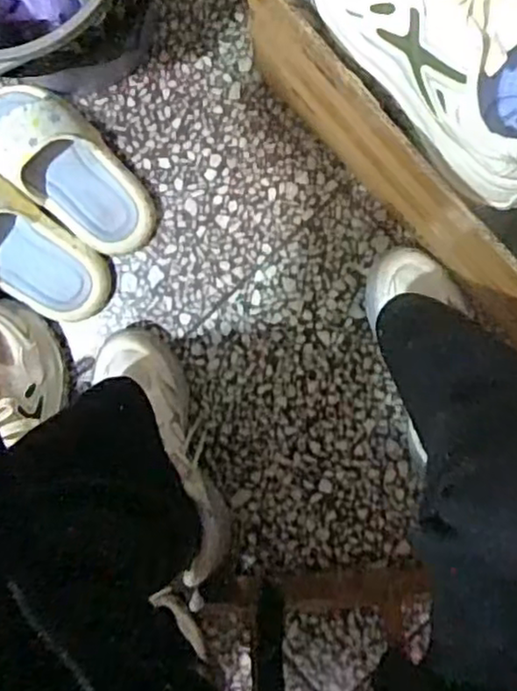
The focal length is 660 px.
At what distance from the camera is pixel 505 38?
0.367 metres

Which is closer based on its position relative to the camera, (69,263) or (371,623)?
(69,263)

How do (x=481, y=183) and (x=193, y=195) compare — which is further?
(x=193, y=195)

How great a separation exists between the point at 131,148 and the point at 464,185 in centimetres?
41.5

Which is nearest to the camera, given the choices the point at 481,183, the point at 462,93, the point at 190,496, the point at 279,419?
the point at 462,93

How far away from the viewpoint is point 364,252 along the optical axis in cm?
75.2

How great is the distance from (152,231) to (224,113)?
15.9cm

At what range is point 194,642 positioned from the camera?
716 millimetres

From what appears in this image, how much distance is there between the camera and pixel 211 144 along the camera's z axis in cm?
73.3

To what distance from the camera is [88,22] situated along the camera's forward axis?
483mm

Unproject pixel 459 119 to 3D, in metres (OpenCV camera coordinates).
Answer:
(0.124, -0.139, 0.393)

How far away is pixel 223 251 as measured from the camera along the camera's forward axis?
757 mm

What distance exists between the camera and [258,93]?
0.722m

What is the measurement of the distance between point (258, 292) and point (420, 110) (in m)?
0.360

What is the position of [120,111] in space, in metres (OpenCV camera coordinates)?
(-0.161, -0.270, 0.725)

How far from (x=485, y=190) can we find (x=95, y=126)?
463mm

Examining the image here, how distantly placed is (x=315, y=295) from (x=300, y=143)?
0.173m

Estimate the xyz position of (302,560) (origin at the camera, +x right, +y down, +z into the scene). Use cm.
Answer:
(4.6, 22.6, 82.2)

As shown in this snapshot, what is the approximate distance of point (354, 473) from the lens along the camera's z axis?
2.634 feet

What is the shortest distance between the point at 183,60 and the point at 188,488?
1.509 ft

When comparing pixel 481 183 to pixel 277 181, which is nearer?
pixel 481 183

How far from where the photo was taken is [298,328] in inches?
30.33

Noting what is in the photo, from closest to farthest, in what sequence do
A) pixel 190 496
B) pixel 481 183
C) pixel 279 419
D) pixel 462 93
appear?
1. pixel 462 93
2. pixel 481 183
3. pixel 190 496
4. pixel 279 419
